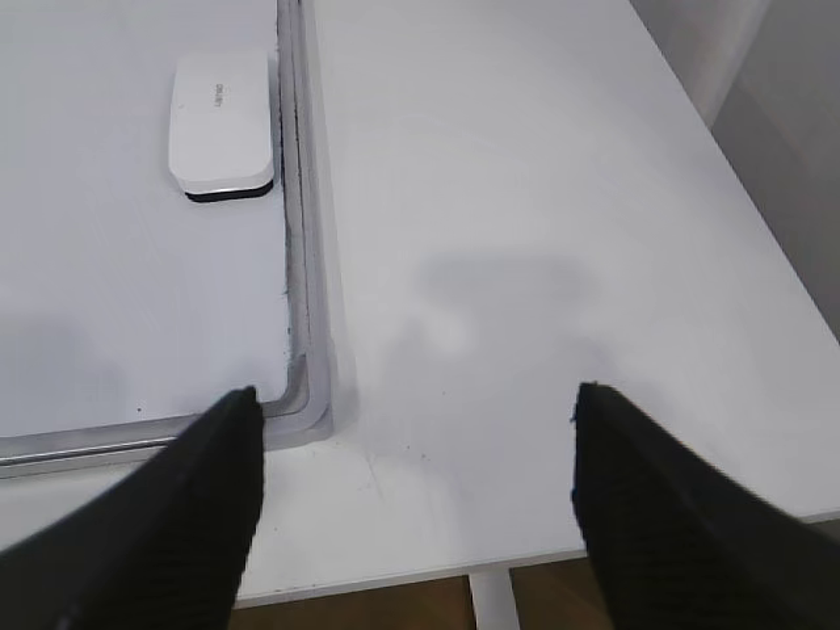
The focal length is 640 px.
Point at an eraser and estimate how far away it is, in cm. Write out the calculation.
Position in the image: (222, 124)
Edge pixels: (169, 125), (274, 125)
Size in pixels = 274 - 169 = 105 px
Actual size: about 6.4 cm
Depth = focal length * actual size / size in pixels = 640 * 6.4 / 105 = 39.0 cm
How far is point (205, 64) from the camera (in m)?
0.44
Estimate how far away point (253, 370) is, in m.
0.34
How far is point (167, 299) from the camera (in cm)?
36.4
